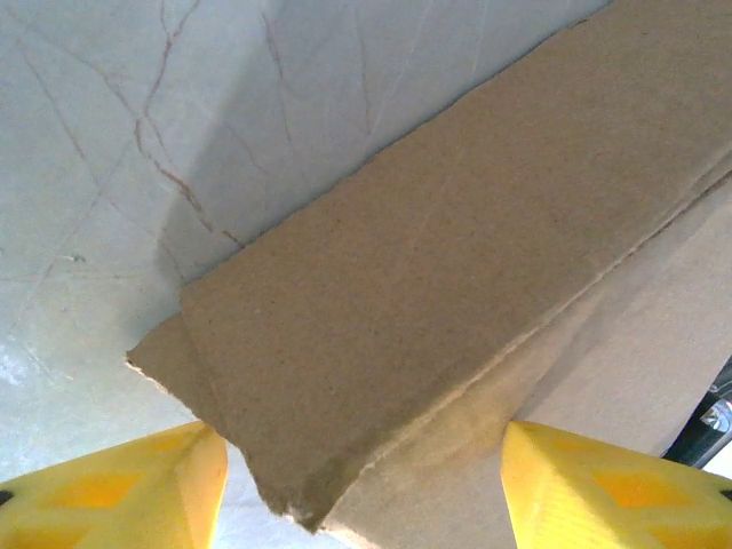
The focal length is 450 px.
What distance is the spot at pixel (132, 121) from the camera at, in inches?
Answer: ~2.8 inches.
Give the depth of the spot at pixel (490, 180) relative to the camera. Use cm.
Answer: ~8.5 centimetres.
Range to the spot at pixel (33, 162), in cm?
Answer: ~6.7 centimetres.
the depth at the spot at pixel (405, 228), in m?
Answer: ~0.084 metres.
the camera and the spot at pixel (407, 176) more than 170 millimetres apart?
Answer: Nope.
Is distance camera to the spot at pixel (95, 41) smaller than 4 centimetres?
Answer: Nope.
